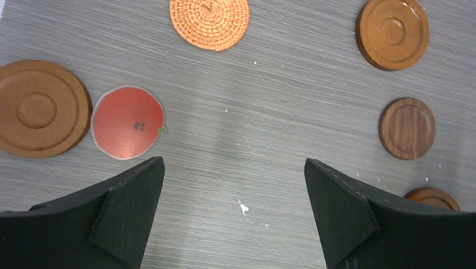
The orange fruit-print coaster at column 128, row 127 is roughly 0.087 meters across.
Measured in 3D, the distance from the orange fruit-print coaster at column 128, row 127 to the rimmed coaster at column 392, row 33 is 0.379 meters.
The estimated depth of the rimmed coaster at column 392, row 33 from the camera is 0.340 meters.
